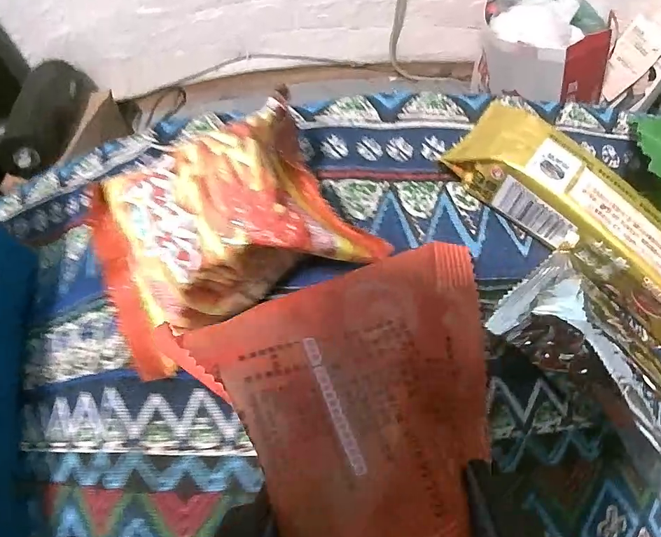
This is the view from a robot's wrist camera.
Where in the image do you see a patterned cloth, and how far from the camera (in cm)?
(x=134, y=448), 13.4 centimeters
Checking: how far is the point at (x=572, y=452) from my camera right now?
~13.5 centimeters.
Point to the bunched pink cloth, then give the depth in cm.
Not in this picture.
